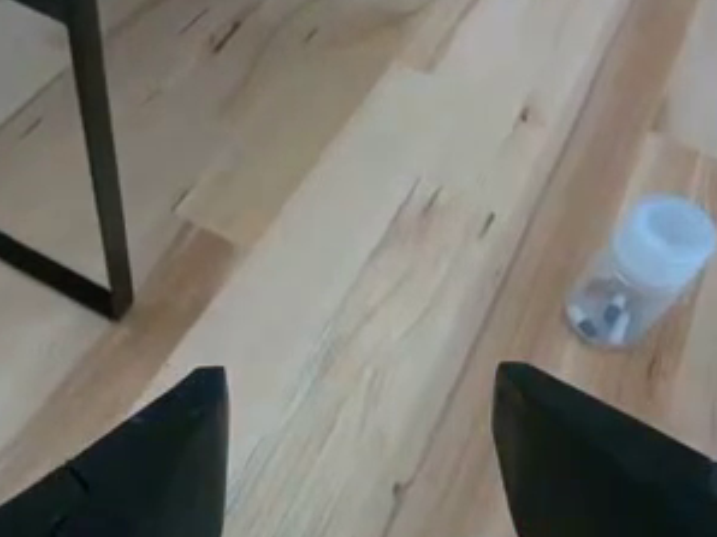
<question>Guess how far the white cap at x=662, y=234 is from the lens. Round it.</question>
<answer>approximately 11 inches</answer>
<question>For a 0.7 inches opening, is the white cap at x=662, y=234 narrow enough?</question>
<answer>no</answer>
